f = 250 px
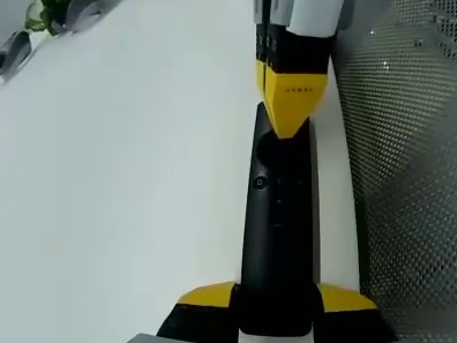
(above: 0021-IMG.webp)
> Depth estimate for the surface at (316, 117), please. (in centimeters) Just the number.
17.0
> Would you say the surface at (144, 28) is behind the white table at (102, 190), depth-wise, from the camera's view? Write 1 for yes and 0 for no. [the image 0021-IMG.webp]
1
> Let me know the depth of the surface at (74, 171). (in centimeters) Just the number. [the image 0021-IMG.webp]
19.5
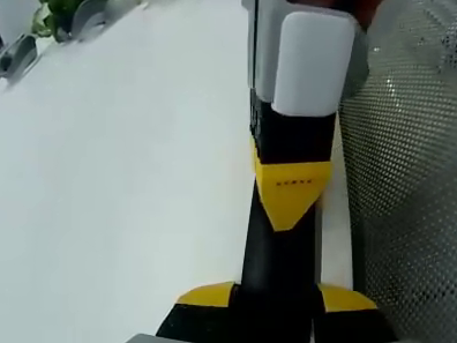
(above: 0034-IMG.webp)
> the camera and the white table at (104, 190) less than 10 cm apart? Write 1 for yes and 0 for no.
0
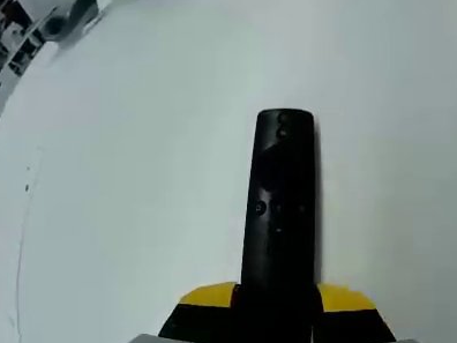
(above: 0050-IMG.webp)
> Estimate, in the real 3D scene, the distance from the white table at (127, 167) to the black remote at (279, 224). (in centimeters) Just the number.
14.4
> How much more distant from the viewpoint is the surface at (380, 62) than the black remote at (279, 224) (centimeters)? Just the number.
4.7
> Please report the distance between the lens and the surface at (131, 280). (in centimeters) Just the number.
16.2
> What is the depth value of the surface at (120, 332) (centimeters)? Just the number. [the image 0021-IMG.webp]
12.6
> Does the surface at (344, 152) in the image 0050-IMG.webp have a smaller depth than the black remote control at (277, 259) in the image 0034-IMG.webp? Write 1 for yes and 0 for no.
0
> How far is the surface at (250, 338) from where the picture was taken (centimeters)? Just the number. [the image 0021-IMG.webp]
11.3
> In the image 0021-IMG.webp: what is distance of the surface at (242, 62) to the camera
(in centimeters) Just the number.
21.7
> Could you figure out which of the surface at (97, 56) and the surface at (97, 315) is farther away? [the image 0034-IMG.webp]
surface at (97, 56)
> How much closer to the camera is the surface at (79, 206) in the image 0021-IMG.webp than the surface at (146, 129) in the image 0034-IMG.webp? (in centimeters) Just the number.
3.1
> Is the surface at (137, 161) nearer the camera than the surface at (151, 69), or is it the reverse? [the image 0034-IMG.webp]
surface at (137, 161)
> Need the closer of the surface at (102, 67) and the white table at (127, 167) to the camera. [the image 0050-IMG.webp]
white table at (127, 167)
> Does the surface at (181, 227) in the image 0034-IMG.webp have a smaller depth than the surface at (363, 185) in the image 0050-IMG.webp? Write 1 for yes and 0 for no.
0
